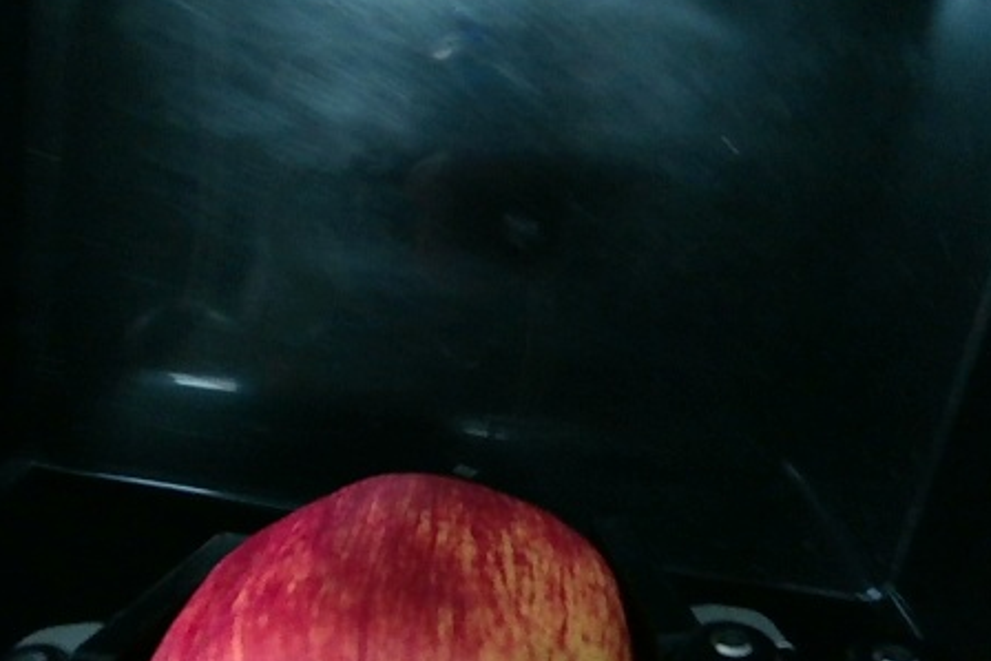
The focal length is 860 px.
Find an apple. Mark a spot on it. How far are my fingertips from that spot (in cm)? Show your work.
Where the fingertips would meet: at (426, 552), depth ≈ 16.4 cm
Apple: at (421, 611), depth ≈ 10.9 cm
Forward = object depth - fingertip depth = 10.9 - 16.4 = -5.5 cm
Right of the fingertips ≈ 0.3 cm
Down from the fingertips ≈ -1.3 cm
Distance = √(forward² + right² + down²) = √((-5.5)² + 0.3² + (-1.3)²) = 5.7 cm
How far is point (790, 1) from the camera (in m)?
0.248
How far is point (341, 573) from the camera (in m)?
0.113
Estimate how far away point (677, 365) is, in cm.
28.1
